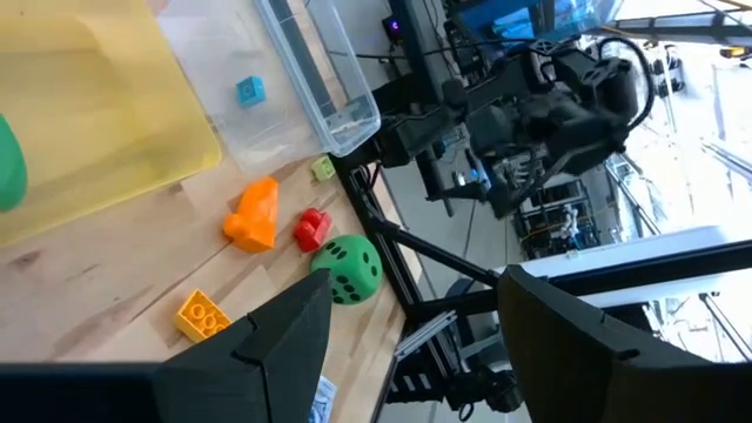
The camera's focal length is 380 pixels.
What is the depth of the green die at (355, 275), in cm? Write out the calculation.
Physical size ~ 10.4 cm
Edge pixels: (329, 241), (370, 295)
Apparent size = sqrt((370 - 329)**2 + (295 - 241)**2) = 68 px
Distance = focal length * physical size / apparent size = 380 * 10.4 / 68 = 58.1 cm
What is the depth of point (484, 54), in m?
1.169
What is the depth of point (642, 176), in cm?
464.8
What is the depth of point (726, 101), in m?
3.858
